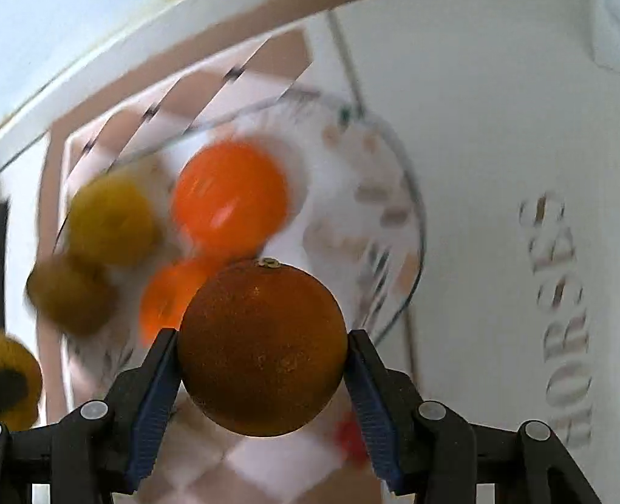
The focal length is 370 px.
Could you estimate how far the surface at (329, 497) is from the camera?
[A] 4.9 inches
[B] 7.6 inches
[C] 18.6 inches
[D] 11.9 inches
[B] 7.6 inches
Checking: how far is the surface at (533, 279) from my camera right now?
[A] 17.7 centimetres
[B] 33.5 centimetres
[A] 17.7 centimetres
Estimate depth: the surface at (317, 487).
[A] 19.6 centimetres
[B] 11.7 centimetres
[A] 19.6 centimetres
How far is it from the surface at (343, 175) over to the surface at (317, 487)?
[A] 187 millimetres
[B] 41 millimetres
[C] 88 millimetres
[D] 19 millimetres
[A] 187 millimetres
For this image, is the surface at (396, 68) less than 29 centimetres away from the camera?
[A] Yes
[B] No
[A] Yes
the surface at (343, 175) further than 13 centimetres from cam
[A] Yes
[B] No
[A] Yes
